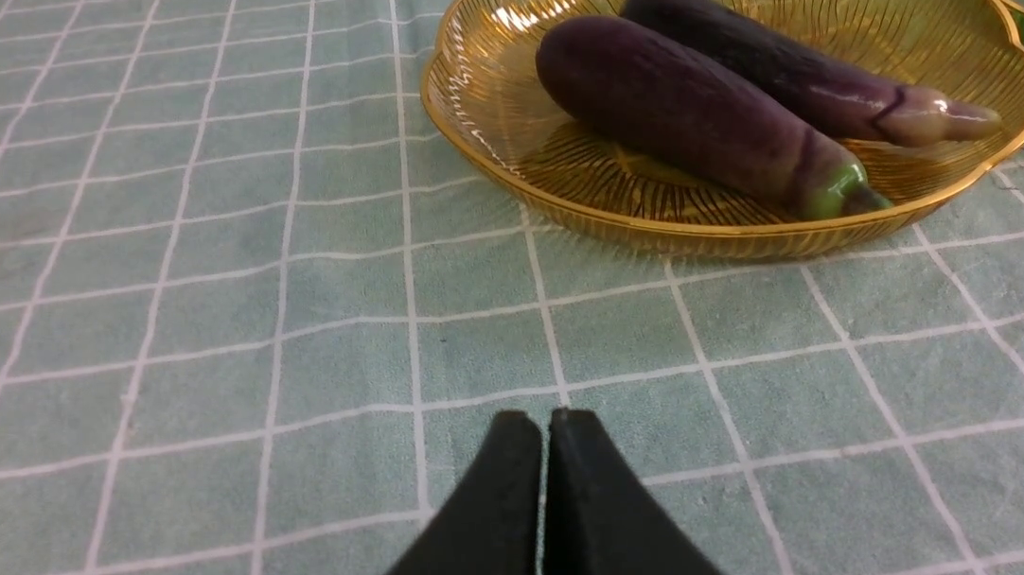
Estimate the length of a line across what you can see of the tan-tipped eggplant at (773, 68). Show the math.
Actual span ≈ 15.2 cm
Edges: (621, 8), (955, 141)
Span in pixels = √((955 − 621)² + (141 − 8)²) = 360 px
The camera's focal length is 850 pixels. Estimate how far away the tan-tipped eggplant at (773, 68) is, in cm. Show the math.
Depth = focal length × actual span / span in pixels = 850 × 15.2 / 360 = 35.9 cm
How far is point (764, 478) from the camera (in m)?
0.248
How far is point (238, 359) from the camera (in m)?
0.296
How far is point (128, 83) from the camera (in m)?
0.447
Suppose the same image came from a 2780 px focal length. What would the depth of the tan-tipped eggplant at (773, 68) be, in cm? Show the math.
Depth = focal length × actual span / span in pixels = 2780 × 15.2 / 360 = 117.4 cm
